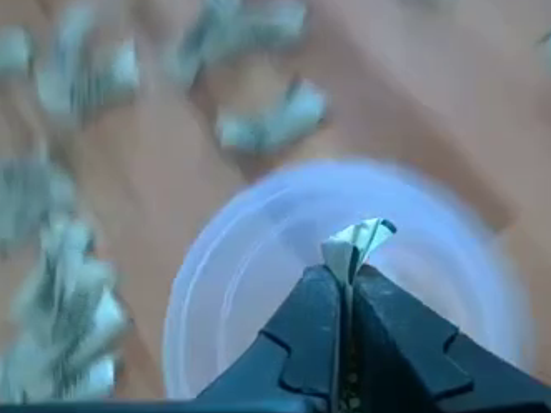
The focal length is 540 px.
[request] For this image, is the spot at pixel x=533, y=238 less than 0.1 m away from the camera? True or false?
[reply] False
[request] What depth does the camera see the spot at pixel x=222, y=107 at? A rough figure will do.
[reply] 0.28 m
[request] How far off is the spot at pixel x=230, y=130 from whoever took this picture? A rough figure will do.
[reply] 0.27 m
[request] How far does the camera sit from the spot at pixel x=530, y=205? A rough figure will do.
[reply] 0.22 m
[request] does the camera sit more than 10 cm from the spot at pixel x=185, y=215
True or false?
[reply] True
